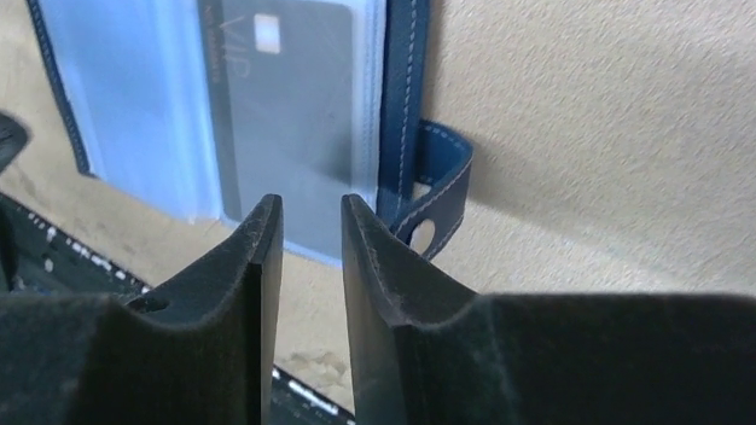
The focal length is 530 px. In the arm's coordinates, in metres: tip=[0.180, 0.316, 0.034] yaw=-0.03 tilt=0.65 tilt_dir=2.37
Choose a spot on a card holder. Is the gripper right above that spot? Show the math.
Card holder: at (233, 59)
Spot straight below the gripper: (339, 176)
Error right in the picture ≈ -0.037 m
Error up in the picture ≈ 0.032 m
Picture right, in the arm's axes = (cos(yaw), sin(yaw)) = (cos(-0.03), sin(-0.03)) = (1.000, -0.030)
Picture up, in the arm's axes = (-sin(yaw), cos(yaw)) = (0.030, 1.000)
Move = error right · picture right + error up · picture up = -0.037 · (1.000, -0.030) + 0.032 · (0.030, 1.000) = (-0.036, 0.033) m
Target = tip + move = (0.180, 0.316) + (-0.036, 0.033) = (0.144, 0.349) m
Length of the move = √((-0.036)² + 0.033²) = 0.049 m
Lined up (within 0.02 m)? 0.049 ≥ 0.02, so no
